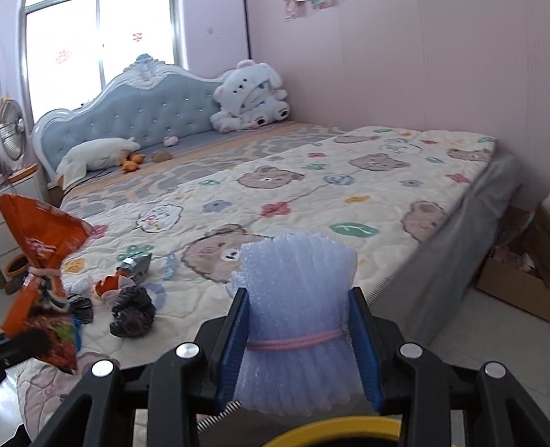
Say the depth of the surface at <205, 209>. Answer in cm. Format: JSON Answer: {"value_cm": 80.4}
At what distance from the camera does the surface at <466, 183> appear? Answer in cm. Format: JSON Answer: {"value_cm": 75.7}
If I drew a straight line from the surface at <466, 183> to the surface at <514, 51>, how long would it be? Answer in cm. Format: JSON Answer: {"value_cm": 85.6}
what is distance of the surface at <399, 100> to the camera
Answer in cm. Format: JSON Answer: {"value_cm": 151.4}
Work out how far the surface at <130, 113> is from the camera's viewpoint. Answer in cm. Format: JSON Answer: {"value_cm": 199.0}
